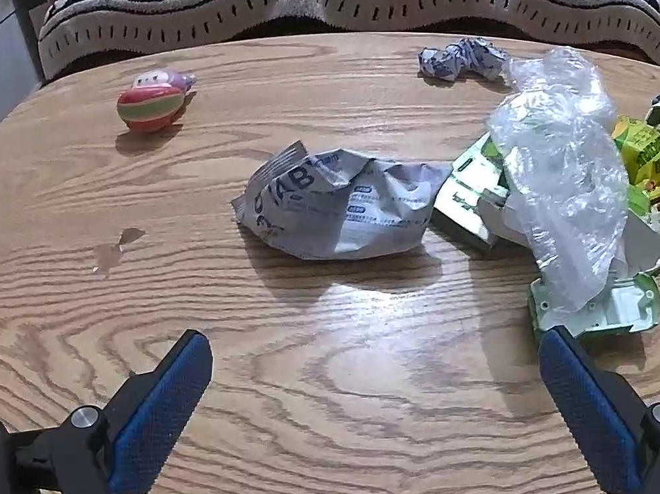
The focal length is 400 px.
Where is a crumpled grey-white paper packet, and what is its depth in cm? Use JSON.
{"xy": [344, 207], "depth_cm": 21.1}
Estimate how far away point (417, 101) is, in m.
0.34
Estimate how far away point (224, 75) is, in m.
0.36
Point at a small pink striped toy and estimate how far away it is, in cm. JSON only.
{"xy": [153, 105], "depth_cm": 28.1}
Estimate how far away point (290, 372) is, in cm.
18.5
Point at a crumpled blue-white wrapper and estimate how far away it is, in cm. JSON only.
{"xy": [462, 56], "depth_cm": 35.9}
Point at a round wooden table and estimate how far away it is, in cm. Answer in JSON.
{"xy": [304, 384], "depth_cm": 18.1}
